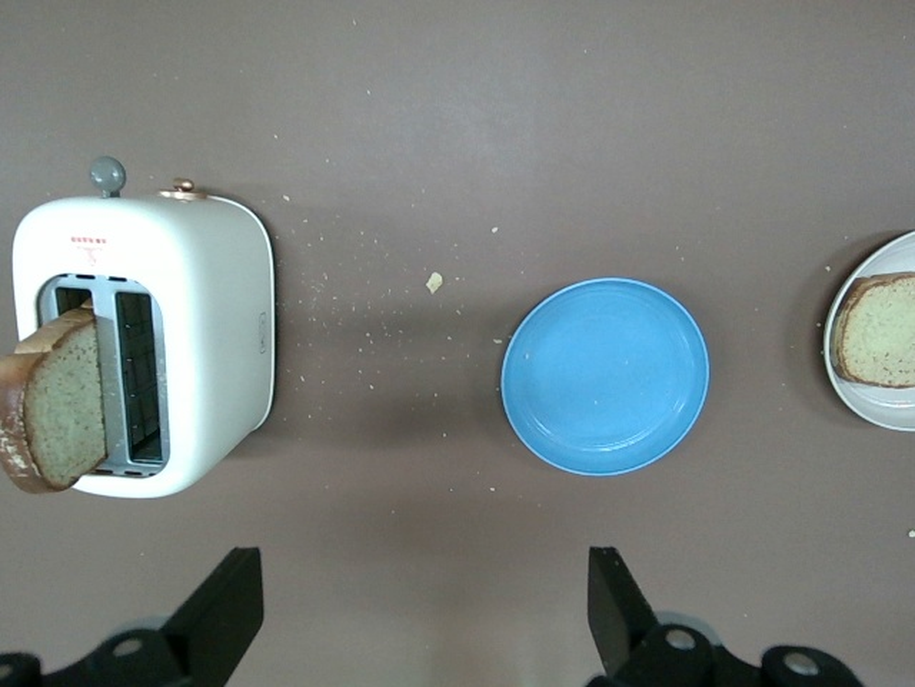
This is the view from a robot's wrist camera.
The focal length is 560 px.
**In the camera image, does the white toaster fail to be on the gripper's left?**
No.

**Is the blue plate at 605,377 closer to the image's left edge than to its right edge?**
No.

